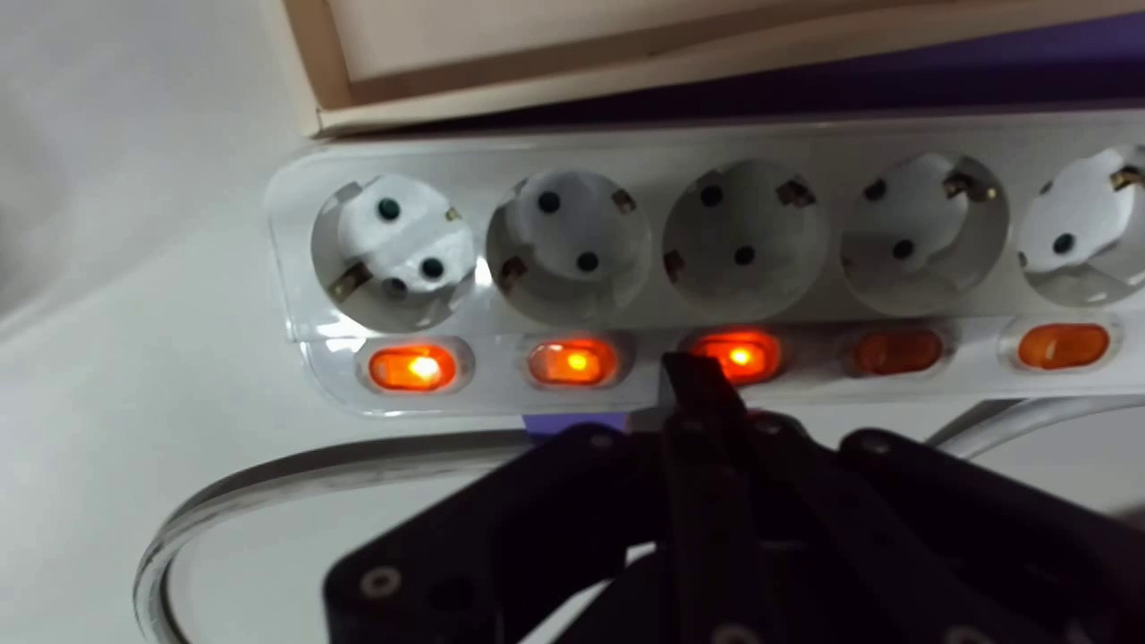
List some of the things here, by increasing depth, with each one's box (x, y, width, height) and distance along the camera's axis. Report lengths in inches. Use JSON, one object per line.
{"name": "white power strip", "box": [266, 111, 879, 304], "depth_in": 6.3}
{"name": "wooden frame", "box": [264, 0, 881, 137], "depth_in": 6.5}
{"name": "grey cable", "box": [928, 395, 217, 64], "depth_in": 8.2}
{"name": "grey cable", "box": [133, 429, 397, 215], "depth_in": 8.7}

